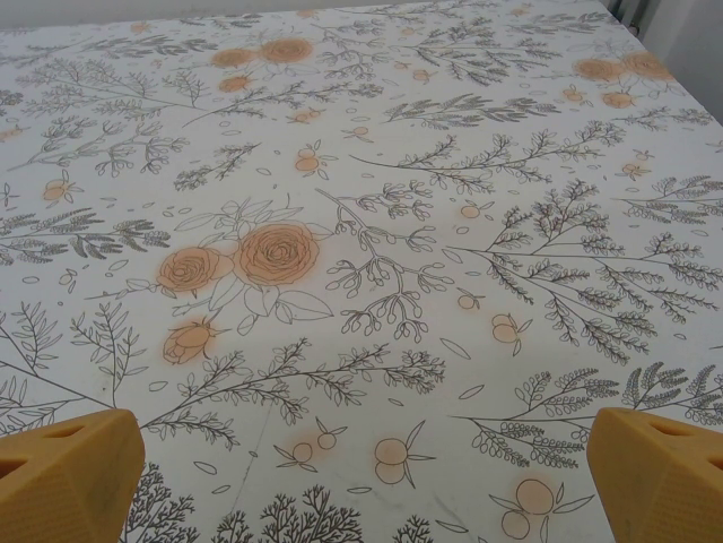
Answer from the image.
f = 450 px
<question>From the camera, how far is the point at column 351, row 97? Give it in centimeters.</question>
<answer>Roughly 29.1 cm</answer>
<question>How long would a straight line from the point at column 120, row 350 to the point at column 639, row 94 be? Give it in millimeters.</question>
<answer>Roughly 330 mm</answer>
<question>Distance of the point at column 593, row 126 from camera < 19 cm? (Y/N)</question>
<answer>N</answer>
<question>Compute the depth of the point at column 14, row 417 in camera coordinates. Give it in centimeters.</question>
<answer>Roughly 16.4 cm</answer>
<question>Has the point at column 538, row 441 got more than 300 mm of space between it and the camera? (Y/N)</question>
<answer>N</answer>
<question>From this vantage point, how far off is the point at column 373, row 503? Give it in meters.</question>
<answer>Roughly 0.142 m</answer>
